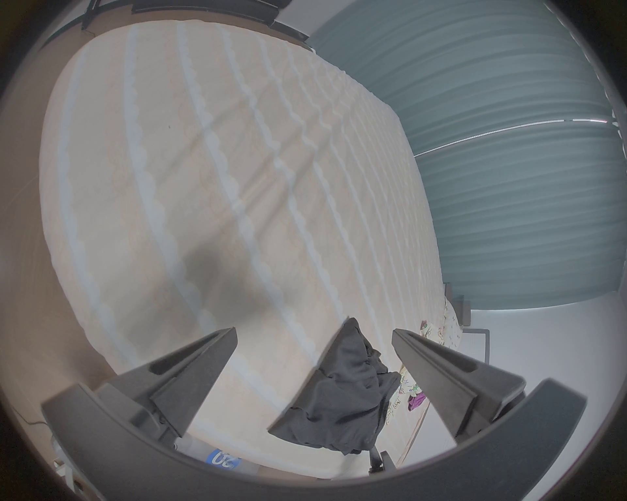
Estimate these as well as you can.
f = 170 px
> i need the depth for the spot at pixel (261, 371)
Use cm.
That's 15.8 centimeters.
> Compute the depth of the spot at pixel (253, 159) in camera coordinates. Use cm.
About 17.6 centimeters.
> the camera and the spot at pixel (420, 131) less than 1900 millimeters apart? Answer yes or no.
yes
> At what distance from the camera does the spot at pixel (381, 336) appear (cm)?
The camera is 34.9 centimeters from the spot at pixel (381, 336).
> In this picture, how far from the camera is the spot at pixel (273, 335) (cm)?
About 17.4 centimeters from the camera.
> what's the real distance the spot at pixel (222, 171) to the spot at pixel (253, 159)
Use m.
Straight line: 0.042 meters.
